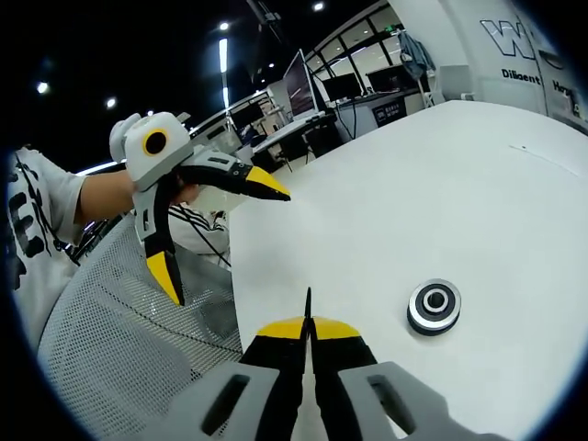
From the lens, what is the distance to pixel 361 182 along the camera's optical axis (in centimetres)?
32.8

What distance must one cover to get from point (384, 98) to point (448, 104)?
4.209 feet

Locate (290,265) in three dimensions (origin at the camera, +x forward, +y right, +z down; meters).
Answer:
(0.237, -0.015, 0.050)

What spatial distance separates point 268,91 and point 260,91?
0.24 metres

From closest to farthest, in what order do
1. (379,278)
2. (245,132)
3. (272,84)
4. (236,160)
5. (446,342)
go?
(446,342) < (379,278) < (236,160) < (245,132) < (272,84)

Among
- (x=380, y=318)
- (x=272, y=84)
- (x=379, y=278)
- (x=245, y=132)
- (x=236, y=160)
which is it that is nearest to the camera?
(x=380, y=318)

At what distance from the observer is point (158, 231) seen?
14.1 centimetres

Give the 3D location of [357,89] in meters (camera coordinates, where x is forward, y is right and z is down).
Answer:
(2.108, 0.756, -1.869)

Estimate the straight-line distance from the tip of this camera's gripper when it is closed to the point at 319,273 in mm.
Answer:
84

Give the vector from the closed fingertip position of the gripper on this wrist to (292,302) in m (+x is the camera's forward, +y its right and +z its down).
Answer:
(0.064, -0.014, 0.018)

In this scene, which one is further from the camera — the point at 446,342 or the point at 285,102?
the point at 285,102

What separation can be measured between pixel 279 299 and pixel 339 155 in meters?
0.42

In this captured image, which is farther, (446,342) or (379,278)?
(379,278)

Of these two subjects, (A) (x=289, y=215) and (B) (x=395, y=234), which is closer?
(B) (x=395, y=234)

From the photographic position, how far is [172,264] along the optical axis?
0.448ft

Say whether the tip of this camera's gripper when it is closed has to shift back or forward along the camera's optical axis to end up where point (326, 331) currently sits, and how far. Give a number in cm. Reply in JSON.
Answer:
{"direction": "back", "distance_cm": 3.9}

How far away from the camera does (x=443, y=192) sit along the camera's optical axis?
21.0 cm

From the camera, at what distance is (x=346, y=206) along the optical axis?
0.946ft

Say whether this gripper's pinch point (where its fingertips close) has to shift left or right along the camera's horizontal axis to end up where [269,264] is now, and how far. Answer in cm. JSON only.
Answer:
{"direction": "left", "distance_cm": 4.9}

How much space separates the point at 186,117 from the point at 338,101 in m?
3.99

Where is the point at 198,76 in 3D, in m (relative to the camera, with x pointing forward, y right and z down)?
(2.613, -2.088, -3.003)

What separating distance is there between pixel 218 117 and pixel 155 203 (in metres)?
5.54

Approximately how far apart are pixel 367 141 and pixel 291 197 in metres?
0.30

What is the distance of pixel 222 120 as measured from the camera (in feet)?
14.42

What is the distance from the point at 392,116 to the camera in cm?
172.1

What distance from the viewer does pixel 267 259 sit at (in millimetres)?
270

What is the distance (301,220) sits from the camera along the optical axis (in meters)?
0.32
